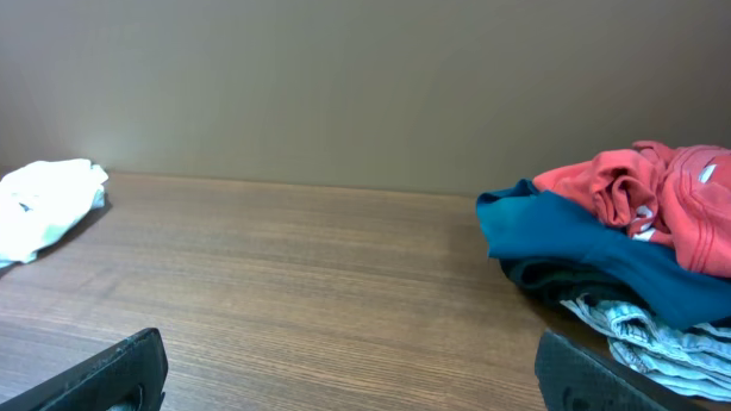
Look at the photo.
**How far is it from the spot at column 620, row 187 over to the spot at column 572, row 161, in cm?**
roughly 22.6 centimeters

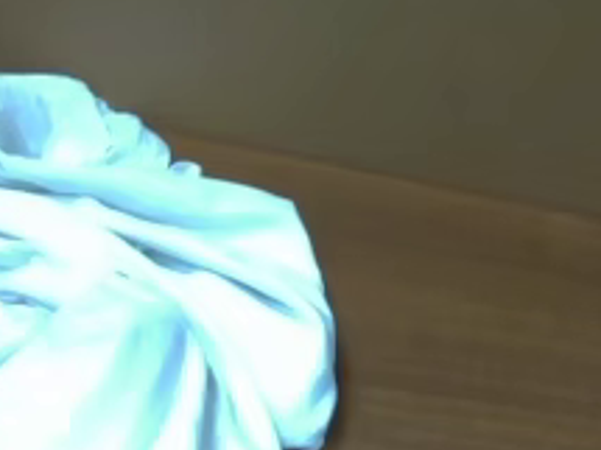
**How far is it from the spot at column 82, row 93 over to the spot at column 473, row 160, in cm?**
roughly 25.4 centimeters

